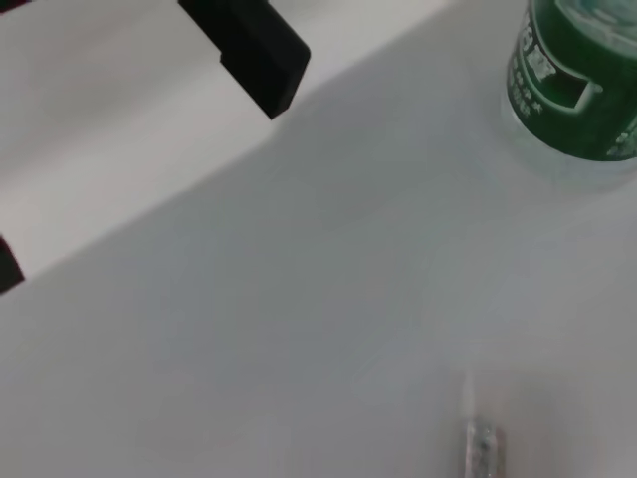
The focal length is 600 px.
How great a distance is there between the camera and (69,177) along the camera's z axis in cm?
24.1

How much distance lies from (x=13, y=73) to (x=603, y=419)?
264 mm

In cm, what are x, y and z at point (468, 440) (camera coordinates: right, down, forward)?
(4.6, 6.5, 19.7)

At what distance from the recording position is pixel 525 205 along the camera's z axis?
221 mm

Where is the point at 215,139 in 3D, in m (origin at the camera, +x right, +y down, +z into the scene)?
(-0.044, -0.040, 0.240)

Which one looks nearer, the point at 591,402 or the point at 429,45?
the point at 591,402

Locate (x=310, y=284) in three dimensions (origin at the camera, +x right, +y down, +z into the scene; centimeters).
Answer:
(-0.6, 1.6, 21.9)

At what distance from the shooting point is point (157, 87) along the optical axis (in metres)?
0.25

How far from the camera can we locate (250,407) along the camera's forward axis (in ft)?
0.68

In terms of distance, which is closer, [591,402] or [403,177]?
[591,402]

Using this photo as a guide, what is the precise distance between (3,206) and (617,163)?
0.768ft

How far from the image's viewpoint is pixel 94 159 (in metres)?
0.24

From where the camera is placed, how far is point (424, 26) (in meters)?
0.25

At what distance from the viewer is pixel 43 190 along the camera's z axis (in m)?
0.24

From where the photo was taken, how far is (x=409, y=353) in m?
0.21

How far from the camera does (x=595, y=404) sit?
0.20m

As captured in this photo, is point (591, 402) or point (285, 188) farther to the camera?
point (285, 188)

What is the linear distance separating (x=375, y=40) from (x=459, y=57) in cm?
3.5

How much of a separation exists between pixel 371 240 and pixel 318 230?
20 millimetres

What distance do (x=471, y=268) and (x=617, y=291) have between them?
49 mm
